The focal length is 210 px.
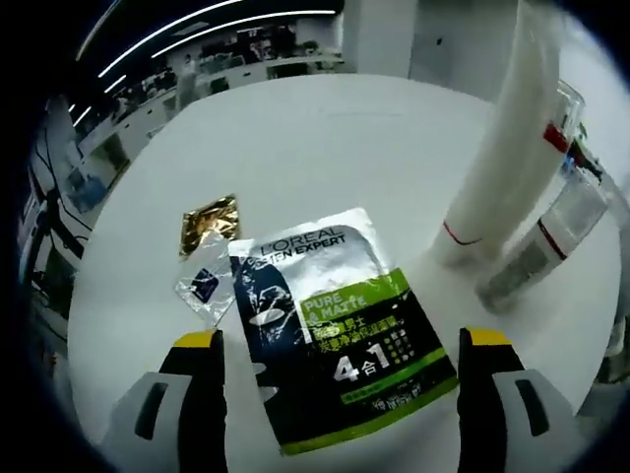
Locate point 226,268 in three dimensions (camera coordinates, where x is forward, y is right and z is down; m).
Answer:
(0.147, -0.085, 0.020)

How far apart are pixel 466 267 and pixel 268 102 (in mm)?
513

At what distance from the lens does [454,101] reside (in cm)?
53.7

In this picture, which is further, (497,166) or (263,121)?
(263,121)

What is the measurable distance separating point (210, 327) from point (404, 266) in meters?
0.149

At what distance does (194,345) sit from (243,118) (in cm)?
42.0

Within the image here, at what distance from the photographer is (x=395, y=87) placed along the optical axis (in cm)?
54.8

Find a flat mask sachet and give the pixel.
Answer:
(335,325)

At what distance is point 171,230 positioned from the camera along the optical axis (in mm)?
170

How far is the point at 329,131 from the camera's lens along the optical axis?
28.2 centimetres

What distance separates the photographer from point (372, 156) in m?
0.239

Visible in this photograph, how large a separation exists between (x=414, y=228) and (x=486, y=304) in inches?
3.58

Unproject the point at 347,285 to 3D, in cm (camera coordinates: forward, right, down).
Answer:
(13.8, 0.9, 2.9)

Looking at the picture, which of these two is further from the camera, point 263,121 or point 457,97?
point 457,97

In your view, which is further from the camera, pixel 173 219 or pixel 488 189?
pixel 173 219

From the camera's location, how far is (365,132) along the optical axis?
0.926 ft

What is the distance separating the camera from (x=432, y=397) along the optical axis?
0.092m

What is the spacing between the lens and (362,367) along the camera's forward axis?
107 mm
